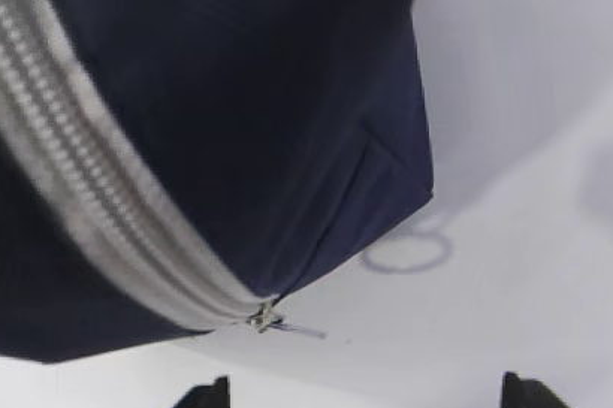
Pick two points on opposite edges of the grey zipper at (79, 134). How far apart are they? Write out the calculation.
Physical size ≈ 1.5 cm
Endpoints: (25, 173), (110, 112)
Apparent size = √((110 − 25)² + (173 − 112)²) = 105 px
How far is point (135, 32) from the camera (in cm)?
9.6
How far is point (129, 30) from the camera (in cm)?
9.6
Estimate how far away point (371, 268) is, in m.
0.295
